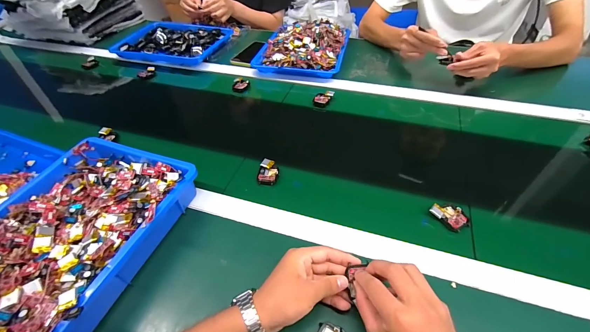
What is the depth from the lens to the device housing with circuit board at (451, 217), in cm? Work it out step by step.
Edge pixels: (434, 203), (463, 227)
True span across the view ≈ 6.0 cm
Apparent span = √((463 - 434)² + (227 - 203)²) = 38 px
Focal length ≈ 280 px
Distance from the camera = focal length × true span / apparent span = 280 × 6.0 / 38 = 44.2 cm
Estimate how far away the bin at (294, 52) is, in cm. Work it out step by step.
Edge pixels: (251, 60), (339, 68)
True span across the view ≈ 26.3 cm
Apparent span = √((339 - 251)² + (68 - 60)²) = 88 px
Distance from the camera = focal length × true span / apparent span = 280 × 26.3 / 88 = 83.7 cm
